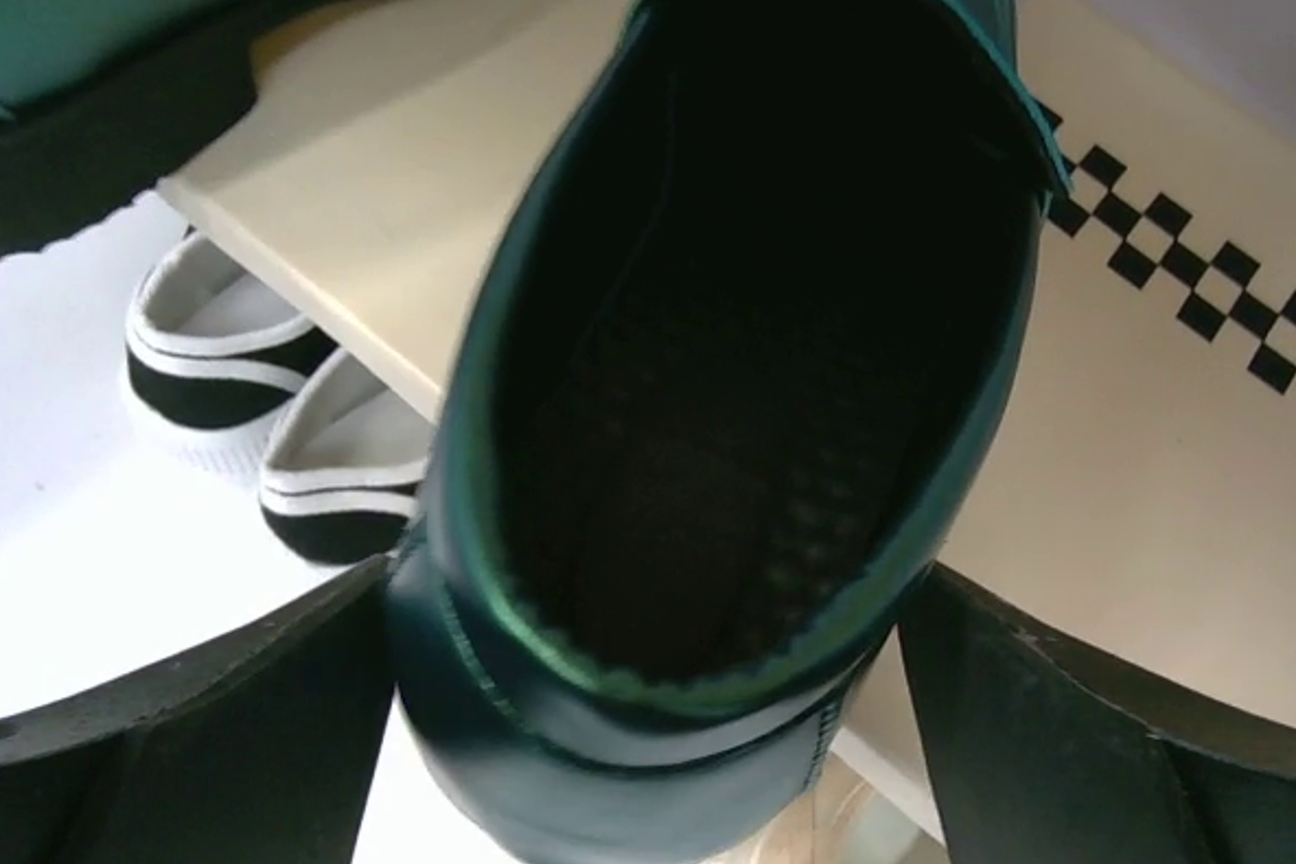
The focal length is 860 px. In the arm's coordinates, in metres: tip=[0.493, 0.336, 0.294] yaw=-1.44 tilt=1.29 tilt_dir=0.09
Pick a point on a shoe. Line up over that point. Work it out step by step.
Shoe: pixel (110, 36)
Spot straight below the gripper: (624, 629)
Offset right in the image: about -0.113 m
Offset up in the image: about 0.106 m
Image right, in the arm's axes = (cos(yaw), sin(yaw)) = (cos(-1.44), sin(-1.44)) = (0.130, -0.991)
Image up, in the arm's axes = (-sin(yaw), cos(yaw)) = (0.991, 0.130)
Move = offset right * image right + offset up * image up = -0.113 * (0.130, -0.991) + 0.106 * (0.991, 0.130) = (0.090, 0.126) m
Goal = tip + move = (0.493, 0.336) + (0.090, 0.126) = (0.583, 0.462) m
Distance to move = sqrt(0.090^2 + 0.126^2) = 0.155 m
Lined up before moving (within 0.02 m)? 0.155 >= 0.02, so no
